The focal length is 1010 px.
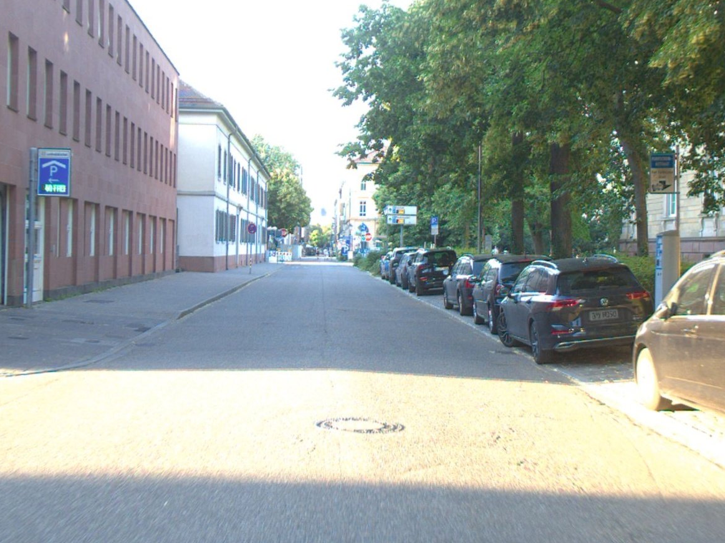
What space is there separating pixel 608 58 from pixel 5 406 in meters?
14.3

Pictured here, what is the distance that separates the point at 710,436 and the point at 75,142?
2144cm

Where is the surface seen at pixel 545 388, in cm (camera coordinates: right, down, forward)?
(213, 131, 1185)

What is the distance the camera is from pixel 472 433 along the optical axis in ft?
28.3

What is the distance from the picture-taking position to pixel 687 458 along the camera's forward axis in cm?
805

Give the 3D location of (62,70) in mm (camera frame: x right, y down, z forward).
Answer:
(-7574, -4845, 25190)

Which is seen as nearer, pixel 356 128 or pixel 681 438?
pixel 681 438

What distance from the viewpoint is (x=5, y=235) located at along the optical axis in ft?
70.6

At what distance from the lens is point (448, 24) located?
1578 centimetres

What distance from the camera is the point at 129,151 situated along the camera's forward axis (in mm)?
35152

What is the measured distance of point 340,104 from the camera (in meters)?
32.5

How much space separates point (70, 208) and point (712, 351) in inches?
843

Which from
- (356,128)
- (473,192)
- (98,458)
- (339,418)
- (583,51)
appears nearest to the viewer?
(98,458)

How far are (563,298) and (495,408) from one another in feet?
15.4

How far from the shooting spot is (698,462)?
25.9 ft

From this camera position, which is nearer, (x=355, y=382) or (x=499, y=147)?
(x=355, y=382)

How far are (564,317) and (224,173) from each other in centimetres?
4486

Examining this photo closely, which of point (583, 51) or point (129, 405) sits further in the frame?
point (583, 51)

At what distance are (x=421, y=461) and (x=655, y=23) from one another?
9322 mm

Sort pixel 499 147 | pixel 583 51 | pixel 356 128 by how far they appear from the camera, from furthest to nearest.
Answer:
pixel 499 147
pixel 356 128
pixel 583 51

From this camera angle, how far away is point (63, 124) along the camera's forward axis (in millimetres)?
25850

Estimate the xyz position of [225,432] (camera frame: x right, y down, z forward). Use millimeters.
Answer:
(-1114, 1250, 8218)

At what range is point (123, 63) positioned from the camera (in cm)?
3347
